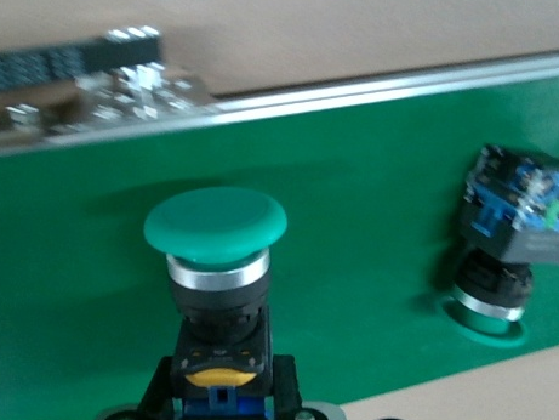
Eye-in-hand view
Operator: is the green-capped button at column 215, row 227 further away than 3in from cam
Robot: yes
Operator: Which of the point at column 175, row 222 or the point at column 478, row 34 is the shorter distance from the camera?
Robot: It's the point at column 175, row 222.
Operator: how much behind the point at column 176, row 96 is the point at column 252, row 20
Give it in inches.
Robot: Depth difference is 1.5in.
